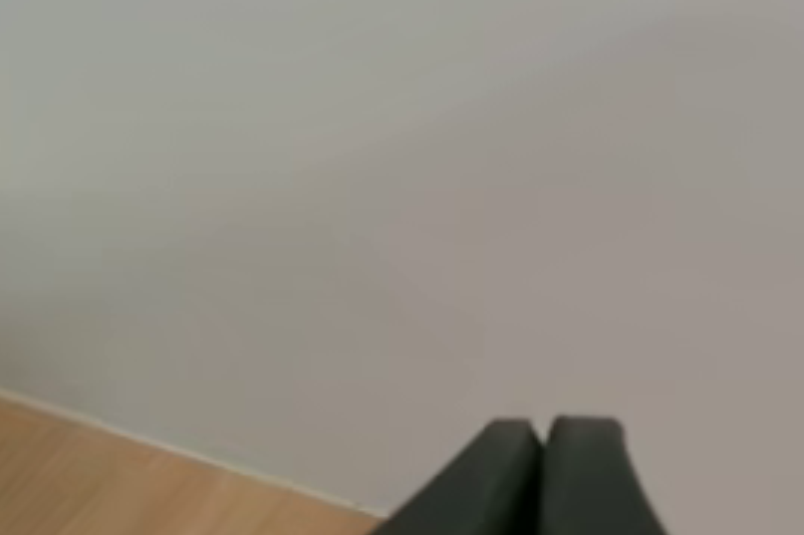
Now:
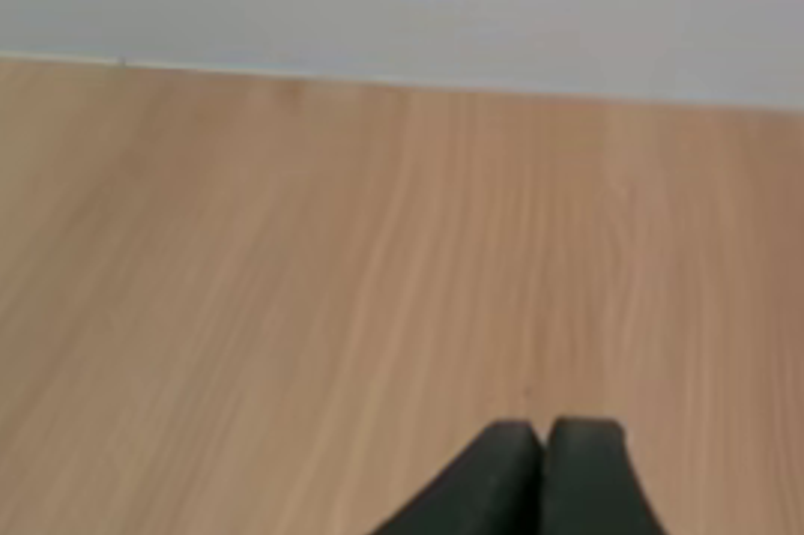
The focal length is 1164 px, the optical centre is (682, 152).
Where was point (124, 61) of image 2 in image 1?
[358, 504]
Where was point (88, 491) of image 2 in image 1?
out of view
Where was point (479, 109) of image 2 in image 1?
out of view
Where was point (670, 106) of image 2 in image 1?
out of view
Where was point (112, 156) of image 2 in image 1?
out of view
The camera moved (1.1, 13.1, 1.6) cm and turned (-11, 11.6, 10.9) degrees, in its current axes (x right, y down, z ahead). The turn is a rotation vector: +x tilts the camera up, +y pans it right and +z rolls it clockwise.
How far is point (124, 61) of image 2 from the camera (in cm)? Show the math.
In image 1: (358, 504)
Lens distortion: small
Corrected for the turn = (358, 504) rotated by (11, -11.6, -10.9) degrees = (164, 367)
Shift in y = 367 - 61 = 306 px
Pixels from centre = 367 - 152 = 215 px
Depth = (focal length * move down - pixels from centre * move ahead) / shift = (1164 * 13.1 - 215 * 1.6) / 306 = (15248.4 - 344) / 306 = 14904.4 / 306 = 48.7 cm
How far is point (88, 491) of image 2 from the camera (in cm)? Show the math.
In image 1: out of view, so can't triangulate
Depth by eye ≈ 29.4 cm
